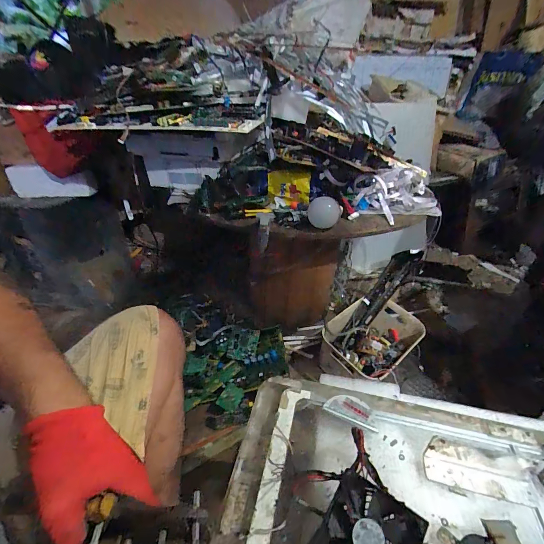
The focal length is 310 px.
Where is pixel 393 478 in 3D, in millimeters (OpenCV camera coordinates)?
(163, 278, 418)

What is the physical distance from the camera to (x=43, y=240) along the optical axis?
1.04 m

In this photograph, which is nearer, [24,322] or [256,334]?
[24,322]

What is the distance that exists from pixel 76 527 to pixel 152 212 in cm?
121.9

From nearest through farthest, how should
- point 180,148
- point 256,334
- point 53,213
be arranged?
point 180,148 → point 256,334 → point 53,213

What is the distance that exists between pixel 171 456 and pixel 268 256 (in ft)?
2.26

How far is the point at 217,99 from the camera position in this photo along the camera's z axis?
73.5cm

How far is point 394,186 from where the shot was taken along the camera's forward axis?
0.74 metres

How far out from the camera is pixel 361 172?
2.307 ft

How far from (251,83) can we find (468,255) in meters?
1.43

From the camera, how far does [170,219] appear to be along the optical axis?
132.9cm

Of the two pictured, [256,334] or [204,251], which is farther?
[204,251]

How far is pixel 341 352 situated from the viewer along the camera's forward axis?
2.703 ft

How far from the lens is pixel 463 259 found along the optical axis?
1576 mm

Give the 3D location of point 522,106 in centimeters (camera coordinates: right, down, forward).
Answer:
(150.3, -99.4, 186.4)

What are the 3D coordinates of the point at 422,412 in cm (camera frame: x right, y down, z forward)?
(24.1, 22.5, 49.8)

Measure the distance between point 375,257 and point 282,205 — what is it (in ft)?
2.75

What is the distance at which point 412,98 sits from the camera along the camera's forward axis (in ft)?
4.85

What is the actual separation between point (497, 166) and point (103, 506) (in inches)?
75.93

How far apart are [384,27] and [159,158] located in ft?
6.55

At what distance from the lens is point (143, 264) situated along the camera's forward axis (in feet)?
4.80

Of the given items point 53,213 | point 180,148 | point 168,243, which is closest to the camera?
point 180,148

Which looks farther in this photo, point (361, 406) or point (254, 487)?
point (361, 406)
